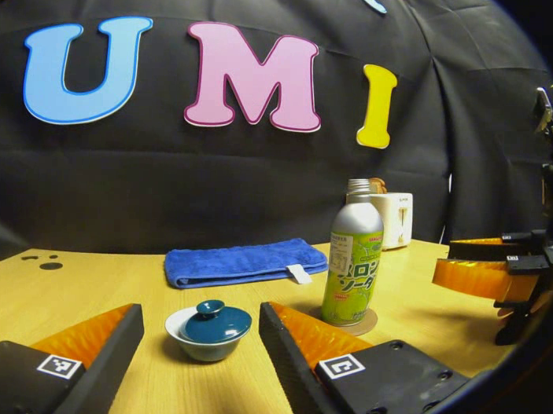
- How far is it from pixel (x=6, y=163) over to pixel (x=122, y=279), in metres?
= 0.432
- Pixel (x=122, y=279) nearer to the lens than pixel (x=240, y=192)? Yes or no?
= yes
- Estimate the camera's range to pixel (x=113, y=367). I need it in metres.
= 0.072
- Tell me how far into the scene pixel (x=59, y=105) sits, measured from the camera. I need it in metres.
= 0.359
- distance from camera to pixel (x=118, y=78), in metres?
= 0.413
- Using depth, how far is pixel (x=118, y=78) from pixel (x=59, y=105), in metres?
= 0.155
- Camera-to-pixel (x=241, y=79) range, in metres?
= 0.548
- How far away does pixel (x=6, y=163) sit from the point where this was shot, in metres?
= 0.323
